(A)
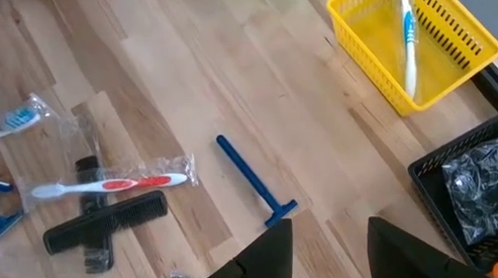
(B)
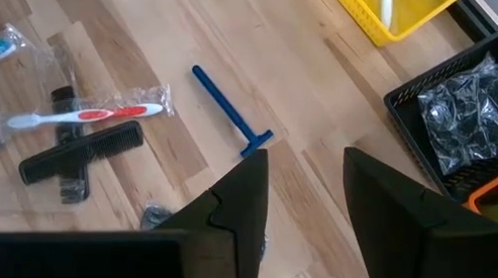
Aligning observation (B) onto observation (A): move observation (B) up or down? down
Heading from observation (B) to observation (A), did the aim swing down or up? up
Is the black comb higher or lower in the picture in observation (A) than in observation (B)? lower
